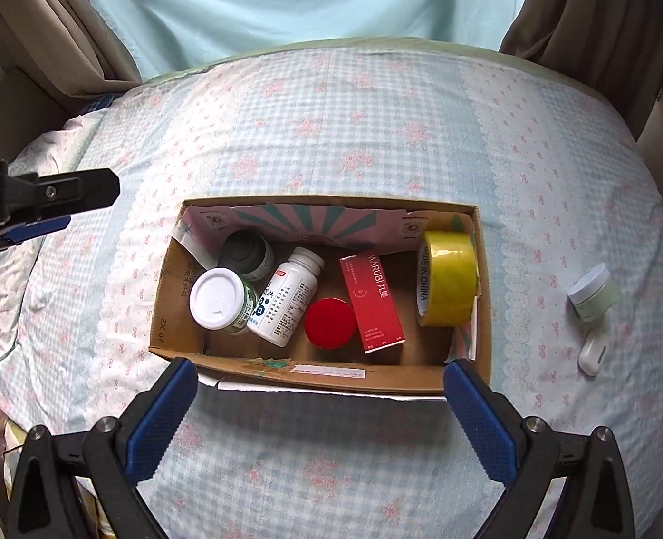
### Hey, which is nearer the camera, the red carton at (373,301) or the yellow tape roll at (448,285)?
yellow tape roll

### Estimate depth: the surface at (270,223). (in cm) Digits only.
31.9

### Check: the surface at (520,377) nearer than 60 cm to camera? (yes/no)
yes

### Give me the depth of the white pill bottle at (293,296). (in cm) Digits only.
30.0

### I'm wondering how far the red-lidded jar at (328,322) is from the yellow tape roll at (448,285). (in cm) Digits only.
12.3

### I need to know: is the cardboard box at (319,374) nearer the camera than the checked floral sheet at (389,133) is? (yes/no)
yes

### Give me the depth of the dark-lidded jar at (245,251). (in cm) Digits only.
31.9

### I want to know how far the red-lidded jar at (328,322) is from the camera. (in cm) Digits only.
28.9

